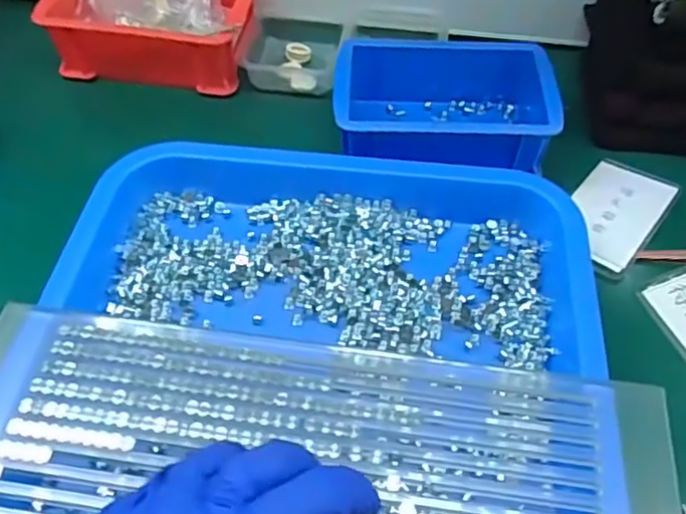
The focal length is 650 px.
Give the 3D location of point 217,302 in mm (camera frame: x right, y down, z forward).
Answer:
(-75, 27, 391)

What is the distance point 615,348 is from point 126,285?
29.9 cm

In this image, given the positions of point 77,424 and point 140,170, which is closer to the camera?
point 77,424

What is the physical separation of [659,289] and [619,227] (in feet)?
0.164

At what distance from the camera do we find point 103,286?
39.1 cm

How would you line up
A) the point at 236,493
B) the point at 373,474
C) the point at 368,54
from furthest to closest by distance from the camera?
the point at 368,54, the point at 373,474, the point at 236,493

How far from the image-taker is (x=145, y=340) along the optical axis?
1.093 feet

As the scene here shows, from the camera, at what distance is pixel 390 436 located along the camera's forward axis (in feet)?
1.097

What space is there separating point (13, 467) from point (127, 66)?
0.309 meters

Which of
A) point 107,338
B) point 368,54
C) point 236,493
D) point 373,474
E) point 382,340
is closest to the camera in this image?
point 236,493

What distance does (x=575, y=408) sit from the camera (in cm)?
31.9

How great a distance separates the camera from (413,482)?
1.050 feet

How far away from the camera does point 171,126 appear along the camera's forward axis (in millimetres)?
564

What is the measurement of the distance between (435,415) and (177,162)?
0.754 feet

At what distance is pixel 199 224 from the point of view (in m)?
0.428

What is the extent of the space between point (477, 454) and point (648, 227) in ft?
0.650

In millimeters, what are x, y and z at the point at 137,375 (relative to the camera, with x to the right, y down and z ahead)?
(-100, 58, 321)

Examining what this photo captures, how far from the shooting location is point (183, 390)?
316mm

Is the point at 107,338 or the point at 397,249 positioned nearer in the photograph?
the point at 107,338

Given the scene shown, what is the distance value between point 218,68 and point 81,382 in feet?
0.887

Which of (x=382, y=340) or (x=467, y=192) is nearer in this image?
(x=382, y=340)

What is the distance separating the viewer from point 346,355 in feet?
1.171

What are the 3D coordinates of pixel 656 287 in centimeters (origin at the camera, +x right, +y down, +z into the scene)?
(19.5, 1.9, 39.3)
